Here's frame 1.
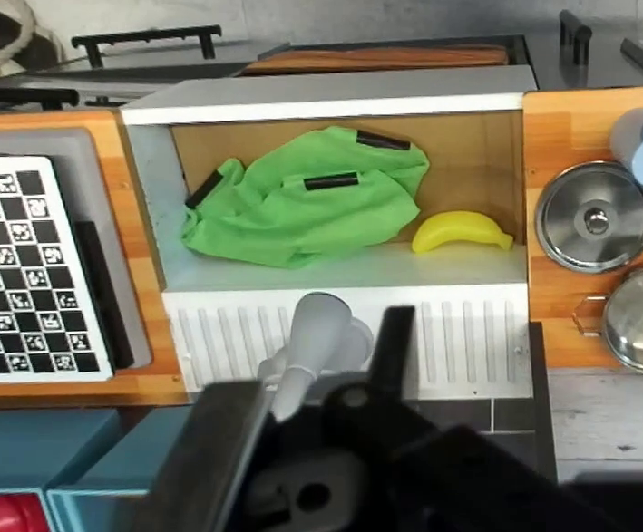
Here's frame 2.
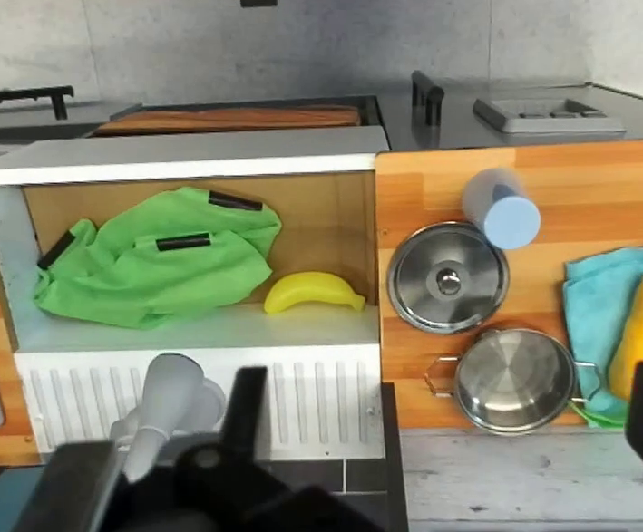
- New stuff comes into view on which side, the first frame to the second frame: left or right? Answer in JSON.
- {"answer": "right"}
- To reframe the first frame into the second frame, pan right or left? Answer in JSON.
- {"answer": "right"}
